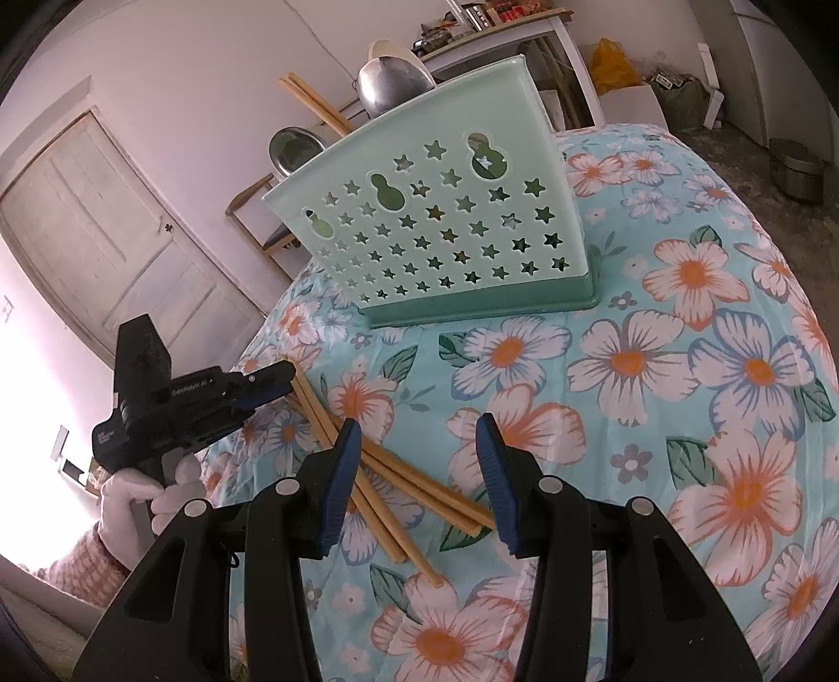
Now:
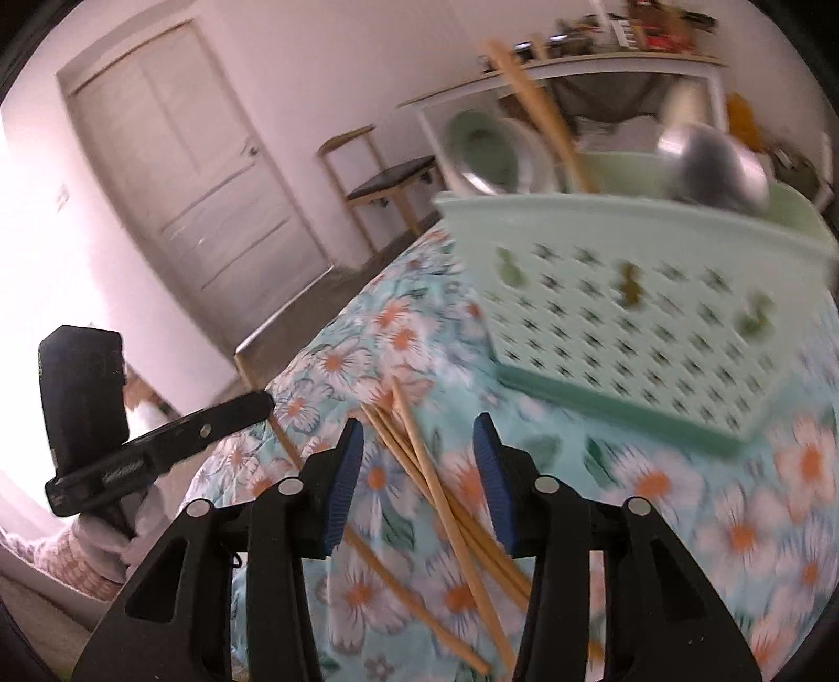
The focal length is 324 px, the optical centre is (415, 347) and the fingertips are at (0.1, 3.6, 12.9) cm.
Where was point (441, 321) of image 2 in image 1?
[321, 300]
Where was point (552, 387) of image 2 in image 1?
[404, 310]
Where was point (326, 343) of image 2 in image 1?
[246, 354]
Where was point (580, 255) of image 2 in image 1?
[350, 188]
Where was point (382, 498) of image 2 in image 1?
[293, 444]
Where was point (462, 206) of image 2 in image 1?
[278, 195]
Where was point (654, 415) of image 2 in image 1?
[488, 293]
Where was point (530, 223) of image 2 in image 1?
[316, 182]
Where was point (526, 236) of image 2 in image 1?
[317, 194]
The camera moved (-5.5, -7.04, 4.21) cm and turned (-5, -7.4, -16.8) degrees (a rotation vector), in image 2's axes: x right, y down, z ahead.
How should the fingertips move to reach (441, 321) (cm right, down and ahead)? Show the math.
In image 1: (321, 300)
Lens distortion: small
Corrected for the turn = (321, 300) rotated by (5, 7.4, 16.8) degrees = (384, 253)
Shift in y = 253 - 321 = -68 px
Pixels from centre = 253 - 347 = -94 px
Depth = (focal length * move down - pixels from centre * move ahead) / shift = (324 * (-7.04) - (-94) * 4.21) / (-68) = (-2280.96 - (-395.74)) / (-68) = -1885.22 / (-68) = 27.7 cm
Right of the camera = (x - centre x) * depth / focal length = (441 - 415) * 27.7 / 324 = 2.2 cm
Down from the camera = (y - centre y) * depth / focal length = (321 - 347) * 27.7 / 324 = -2.2 cm
Offset = (right, down, depth) - fingertips = (2.2, -2.2, 27.7) - (0.1, 3.6, 12.9) = (2.1, -5.8, 14.8) cm
Between the fingers? no
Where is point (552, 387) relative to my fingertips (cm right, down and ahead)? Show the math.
In image 1: (404, 310)
Lens distortion: small
Corrected for the turn = (404, 310) rotated by (5, 7.4, 16.8) degrees = (461, 286)
Shift in y = 286 - 387 = -101 px
Pixels from centre = 286 - 347 = -61 px
Depth = (focal length * move down - pixels from centre * move ahead) / shift = (324 * (-7.04) - (-61) * 4.21) / (-101) = (-2280.96 - (-256.81)) / (-101) = -2024.15 / (-101) = 20.0 cm
Right of the camera: about 9.1 cm
Down from the camera: about 2.7 cm
Offset = (right, down, depth) - fingertips = (9.1, 2.7, 20.0) - (0.1, 3.6, 12.9) = (9.0, -0.9, 7.1) cm
Between the fingers? no
